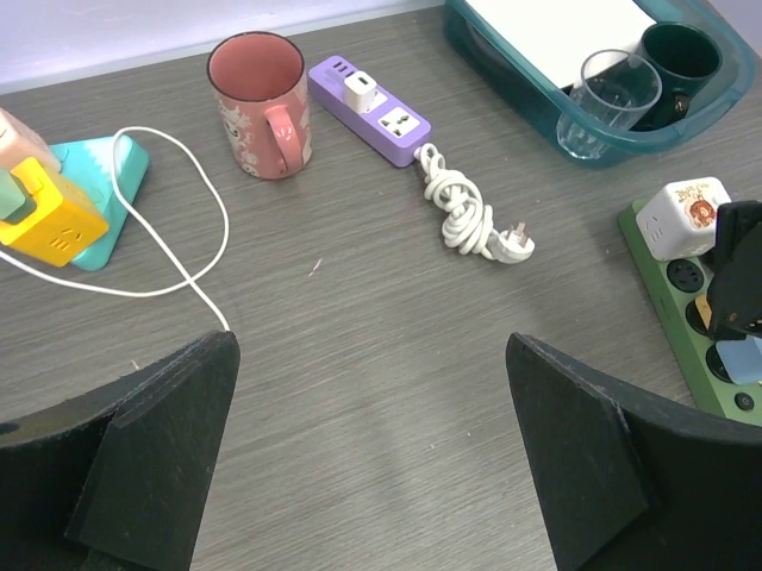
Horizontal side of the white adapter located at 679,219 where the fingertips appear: left
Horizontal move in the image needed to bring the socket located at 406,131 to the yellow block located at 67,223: left.
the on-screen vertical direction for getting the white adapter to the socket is up
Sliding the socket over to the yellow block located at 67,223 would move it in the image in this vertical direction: down.
